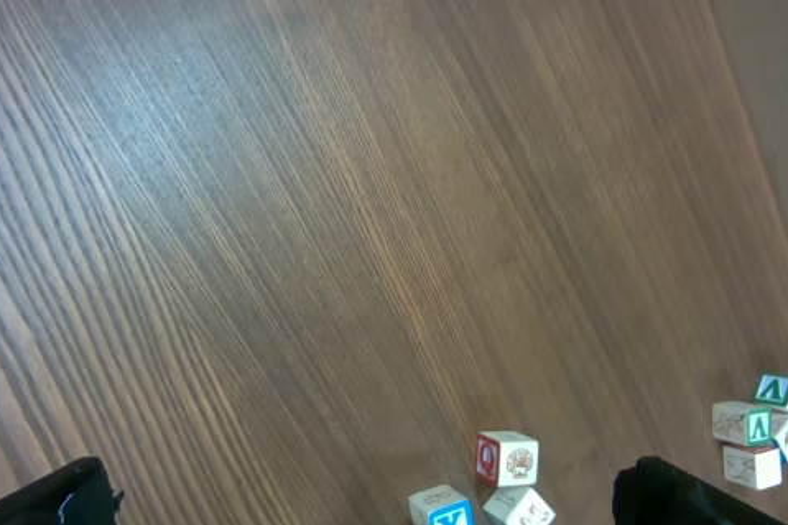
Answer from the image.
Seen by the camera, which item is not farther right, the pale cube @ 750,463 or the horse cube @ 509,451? the horse cube
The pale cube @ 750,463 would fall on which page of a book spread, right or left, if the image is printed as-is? right
